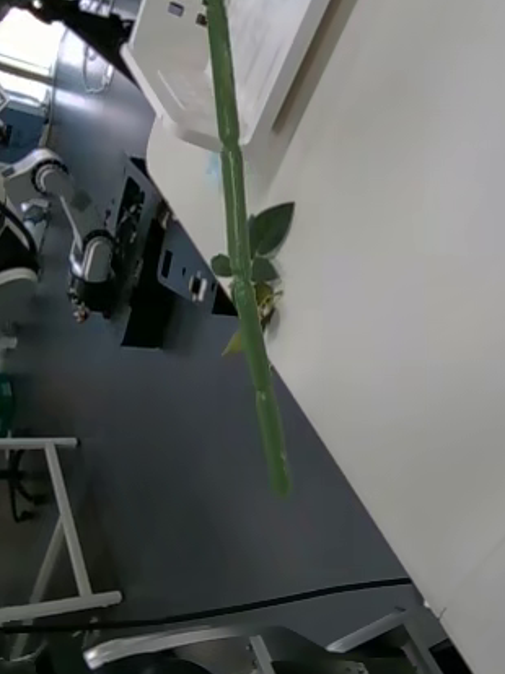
Question: Under 7000 millimeters from the camera, point (72,362)?
Answer: Yes

Question: i need the depth for point (297,220)
Measure in millimeters. Digits only.
Answer: 717

Question: Measure how far point (189,425) and point (72,362) are from each other. Measure in millimeters. Digits only.
Answer: 1560

Question: I'd like the distance from the camera to point (483,523). Measure in millimeters. Digits only.
Answer: 475

Question: distance from camera to point (30,411)? Measure in millimeters. Digits only.
Answer: 4521

